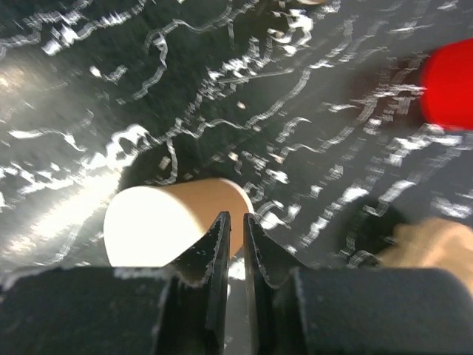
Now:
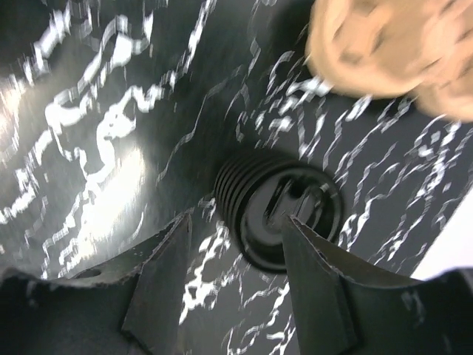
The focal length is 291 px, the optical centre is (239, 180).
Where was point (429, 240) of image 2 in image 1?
out of view
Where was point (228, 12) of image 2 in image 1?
[345, 216]
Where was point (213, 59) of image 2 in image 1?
[323, 244]
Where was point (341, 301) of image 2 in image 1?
on the gripper
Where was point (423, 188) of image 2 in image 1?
out of view
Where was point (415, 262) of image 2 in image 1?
out of view
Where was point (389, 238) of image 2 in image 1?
out of view
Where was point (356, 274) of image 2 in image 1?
on the gripper
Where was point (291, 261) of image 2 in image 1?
on the gripper
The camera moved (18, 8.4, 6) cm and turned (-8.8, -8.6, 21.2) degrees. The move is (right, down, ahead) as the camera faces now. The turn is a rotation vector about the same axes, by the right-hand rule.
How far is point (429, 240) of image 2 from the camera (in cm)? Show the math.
Match in image 1: out of view, so can't triangulate
Estimated depth ~ 37.5 cm
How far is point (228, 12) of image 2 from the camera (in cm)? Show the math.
Match in image 1: (345, 216)
Lens distortion: small
Without the rotation = (345, 216) rotated by (8.8, 8.6, -21.2) degrees = (395, 121)
Parallax in x = 395 - 228 = 167 px
Pixels from centre = 395 - 239 = 156 px
Depth = (focal length * move right - pixels from centre * move ahead) / parallax = (291 * 18 - 156 * 6) / 167 = (5238 - 936) / 167 = 4302 / 167 = 25.8 cm
